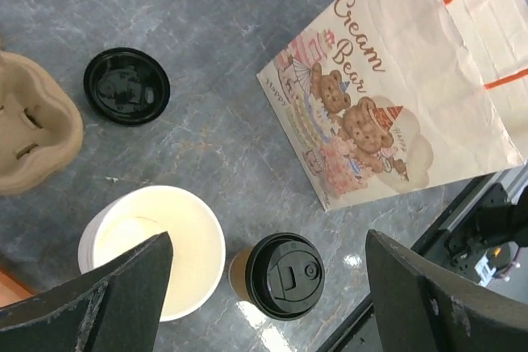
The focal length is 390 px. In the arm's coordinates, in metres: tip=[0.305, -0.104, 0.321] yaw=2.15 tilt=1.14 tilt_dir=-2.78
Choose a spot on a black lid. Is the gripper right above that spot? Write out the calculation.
Black lid: at (127, 88)
Going straight down, the gripper lands at: (147, 265)
Gap right in the image: about -0.037 m
Gap up in the image: about 0.195 m
Image right, in the arm's axes = (cos(yaw), sin(yaw)) = (cos(2.15), sin(2.15)) = (-0.547, 0.837)
Image up, in the arm's axes = (-sin(yaw), cos(yaw)) = (-0.837, -0.547)
Move = gap right * image right + gap up * image up = -0.037 * (-0.547, 0.837) + 0.195 * (-0.837, -0.547) = (-0.143, -0.138) m
Target = tip + move = (0.305, -0.104) + (-0.143, -0.138) = (0.162, -0.242) m
Distance to move = sqrt((-0.143)^2 + (-0.138)^2) = 0.199 m
Lined up (within 0.02 m)? 0.199 >= 0.02, so no
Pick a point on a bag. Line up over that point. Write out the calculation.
Bag: at (387, 110)
Going straight down, the gripper lands at: (147, 265)
Gap right in the image: about 0.192 m
Gap up in the image: about 0.146 m
Image right, in the arm's axes = (cos(yaw), sin(yaw)) = (cos(2.15), sin(2.15)) = (-0.547, 0.837)
Image up, in the arm's axes = (-sin(yaw), cos(yaw)) = (-0.837, -0.547)
Move = gap right * image right + gap up * image up = 0.192 * (-0.547, 0.837) + 0.146 * (-0.837, -0.547) = (-0.227, 0.081) m
Target = tip + move = (0.305, -0.104) + (-0.227, 0.081) = (0.078, -0.023) m
Distance to move = sqrt((-0.227)^2 + 0.081^2) = 0.241 m
Already lined up (within 0.02 m)? 0.241 >= 0.02, so no
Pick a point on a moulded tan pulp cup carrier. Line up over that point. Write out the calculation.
Moulded tan pulp cup carrier: at (13, 125)
Going straight down, the gripper lands at: (147, 265)
Gap right in the image: about -0.135 m
Gap up in the image: about 0.124 m
Image right, in the arm's axes = (cos(yaw), sin(yaw)) = (cos(2.15), sin(2.15)) = (-0.547, 0.837)
Image up, in the arm's axes = (-sin(yaw), cos(yaw)) = (-0.837, -0.547)
Move = gap right * image right + gap up * image up = -0.135 * (-0.547, 0.837) + 0.124 * (-0.837, -0.547) = (-0.030, -0.181) m
Target = tip + move = (0.305, -0.104) + (-0.030, -0.181) = (0.275, -0.285) m
Distance to move = sqrt((-0.030)^2 + (-0.181)^2) = 0.183 m
Already lined up (within 0.02 m)? 0.183 >= 0.02, so no
